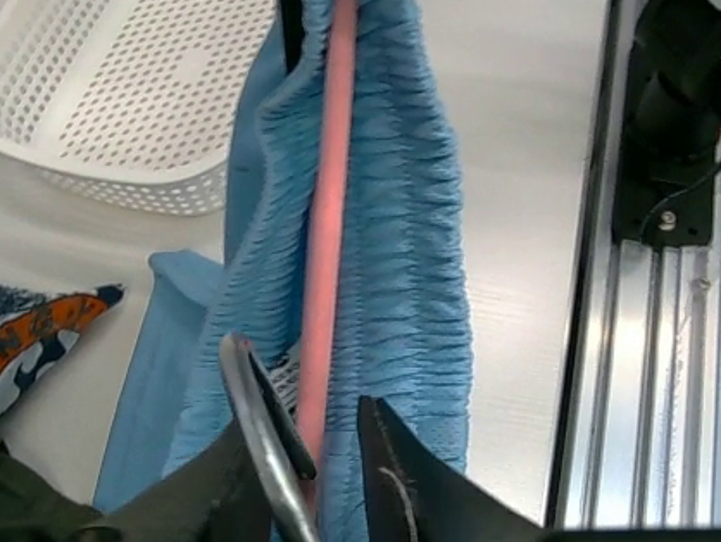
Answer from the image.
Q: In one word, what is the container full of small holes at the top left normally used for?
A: Storage
Q: Along the optical axis, what's the offset from the spot seen at (268, 444) to the pink bar seen at (325, 251)? In metres, please.
A: 0.049 metres
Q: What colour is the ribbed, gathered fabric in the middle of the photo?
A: Light blue
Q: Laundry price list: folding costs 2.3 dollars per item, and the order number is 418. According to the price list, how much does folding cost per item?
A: Folding costs 2.3 dollars per item.
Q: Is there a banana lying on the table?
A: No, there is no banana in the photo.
Q: How far does the camera sit from the white perforated basket seen at (130, 52)? In metres, please.
A: 0.619 metres
